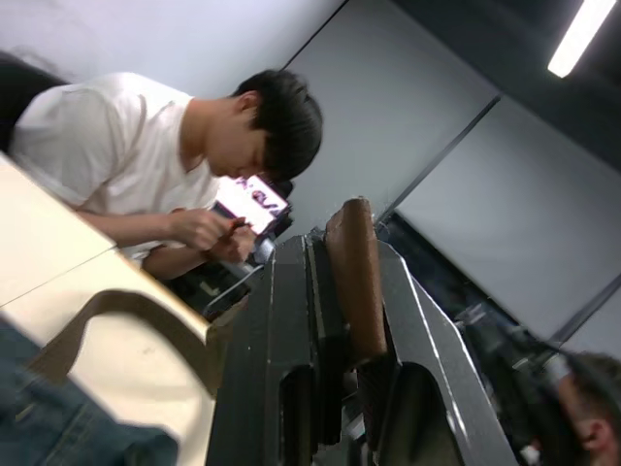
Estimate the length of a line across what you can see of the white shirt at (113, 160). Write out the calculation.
Physical size ≈ 26.9 cm
Edges: (110, 75), (115, 214)
Size in pixels = √((115 − 110)² + (214 − 75)²) = 139 px
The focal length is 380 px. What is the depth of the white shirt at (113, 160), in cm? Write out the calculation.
Depth = focal length × physical size / size in pixels = 380 × 26.9 / 139 = 73.5 cm
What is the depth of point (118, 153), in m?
0.707
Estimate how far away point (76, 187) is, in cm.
68.9
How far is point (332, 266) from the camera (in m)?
0.073
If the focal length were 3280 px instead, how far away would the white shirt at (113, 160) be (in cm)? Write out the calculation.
Depth = focal length × physical size / size in pixels = 3280 × 26.9 / 139 = 634.8 cm
